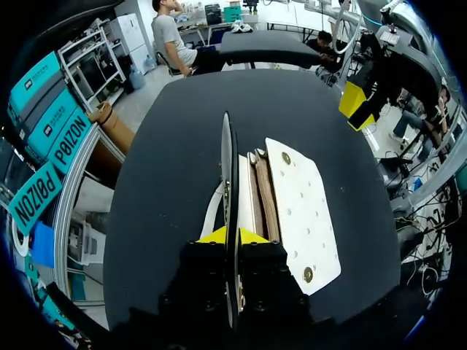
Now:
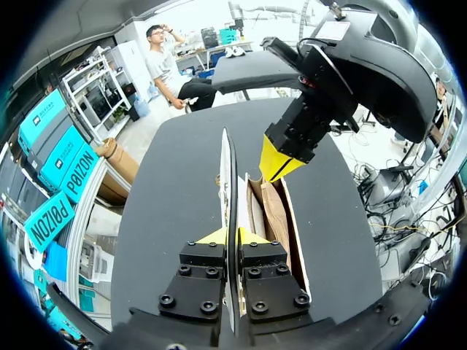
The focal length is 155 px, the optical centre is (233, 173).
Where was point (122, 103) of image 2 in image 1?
[117, 76]
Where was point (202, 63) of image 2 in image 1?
[203, 38]
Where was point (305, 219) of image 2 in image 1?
[335, 185]
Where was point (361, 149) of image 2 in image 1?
hidden
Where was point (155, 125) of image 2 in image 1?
[150, 98]
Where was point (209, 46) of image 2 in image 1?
[212, 22]
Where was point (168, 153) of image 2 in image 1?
[175, 111]
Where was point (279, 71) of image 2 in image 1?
[288, 48]
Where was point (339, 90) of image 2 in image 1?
moved
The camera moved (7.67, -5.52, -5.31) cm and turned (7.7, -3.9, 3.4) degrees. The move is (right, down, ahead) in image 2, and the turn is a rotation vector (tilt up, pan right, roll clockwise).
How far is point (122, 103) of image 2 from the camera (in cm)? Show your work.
Match in image 1: (117, 76)
Lens distortion: too large to triangulate
Depth by eye ≈ 280.0 cm
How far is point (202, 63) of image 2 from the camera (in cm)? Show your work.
Match in image 1: (203, 38)
Lens distortion: too large to triangulate
Depth by eye ≈ 366.9 cm
